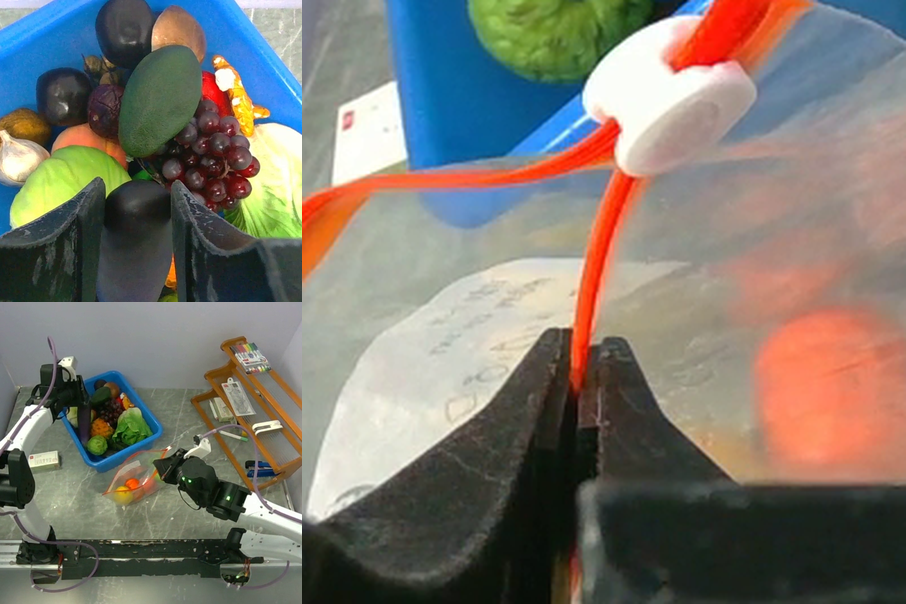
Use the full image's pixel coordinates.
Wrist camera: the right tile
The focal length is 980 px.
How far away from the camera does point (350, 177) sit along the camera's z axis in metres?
0.62

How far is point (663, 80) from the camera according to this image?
99 mm

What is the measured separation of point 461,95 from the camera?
41.4cm

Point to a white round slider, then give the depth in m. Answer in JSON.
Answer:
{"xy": [669, 95], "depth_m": 0.099}

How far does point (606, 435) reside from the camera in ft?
0.34

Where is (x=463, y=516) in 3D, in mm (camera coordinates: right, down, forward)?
(-12, 18, 82)

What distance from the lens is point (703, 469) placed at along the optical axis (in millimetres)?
94

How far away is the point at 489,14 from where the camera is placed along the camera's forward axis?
391mm

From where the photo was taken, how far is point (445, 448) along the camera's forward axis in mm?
102

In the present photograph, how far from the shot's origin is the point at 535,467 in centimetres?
9.8

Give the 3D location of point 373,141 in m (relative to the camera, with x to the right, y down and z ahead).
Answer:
(-0.141, -0.099, 0.600)
